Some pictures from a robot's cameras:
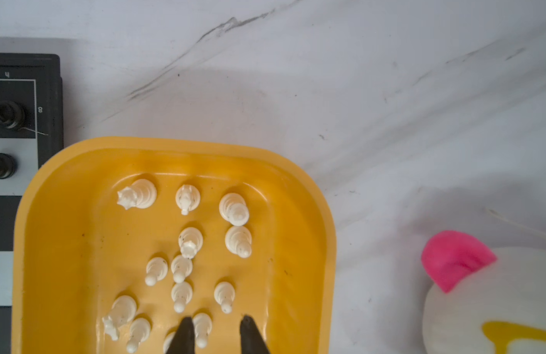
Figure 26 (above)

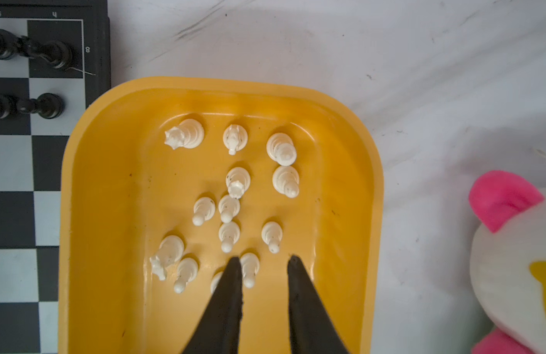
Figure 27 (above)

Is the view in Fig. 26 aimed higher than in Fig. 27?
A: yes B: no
A
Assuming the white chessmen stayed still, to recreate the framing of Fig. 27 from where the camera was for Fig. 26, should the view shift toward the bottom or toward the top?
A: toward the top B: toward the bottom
B
